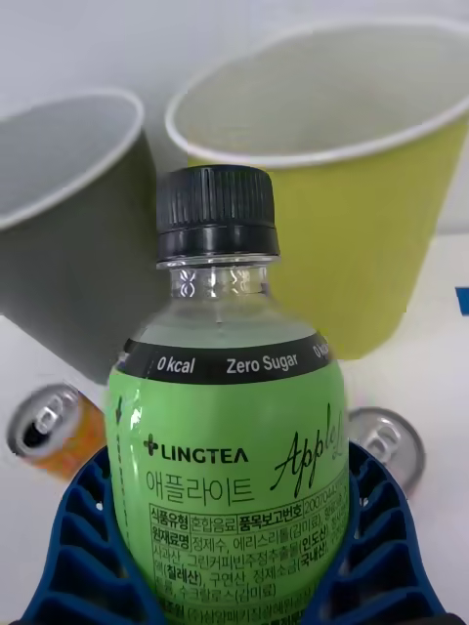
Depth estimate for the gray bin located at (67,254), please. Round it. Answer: I'd say 27 cm.
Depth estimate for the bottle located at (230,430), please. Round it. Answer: I'd say 8 cm.
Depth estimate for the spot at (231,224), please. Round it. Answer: I'd say 9 cm.
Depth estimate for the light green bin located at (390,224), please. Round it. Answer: I'd say 24 cm.
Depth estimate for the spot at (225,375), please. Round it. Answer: I'd say 8 cm.
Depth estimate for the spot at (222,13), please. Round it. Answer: I'd say 31 cm.
